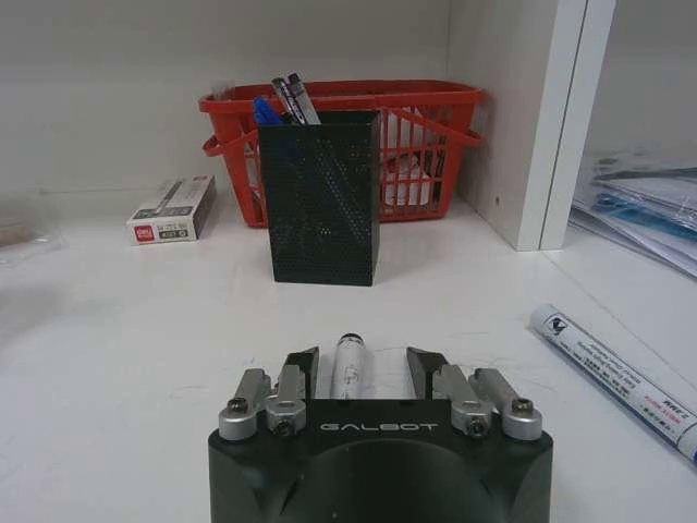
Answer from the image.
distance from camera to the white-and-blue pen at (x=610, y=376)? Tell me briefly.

Estimated at 19.6 cm.

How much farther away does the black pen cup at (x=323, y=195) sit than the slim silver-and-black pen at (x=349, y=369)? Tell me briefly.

Just about 6.0 cm.

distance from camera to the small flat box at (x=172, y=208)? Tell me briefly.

I'd estimate 39.3 cm.

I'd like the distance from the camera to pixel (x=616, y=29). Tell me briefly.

Roughly 49.5 cm.

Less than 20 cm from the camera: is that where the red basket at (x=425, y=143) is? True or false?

false

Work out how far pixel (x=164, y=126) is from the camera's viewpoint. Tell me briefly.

It's about 50.6 cm away.

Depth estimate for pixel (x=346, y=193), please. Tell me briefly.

Around 26.7 cm.

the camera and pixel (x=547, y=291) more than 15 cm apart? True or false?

true

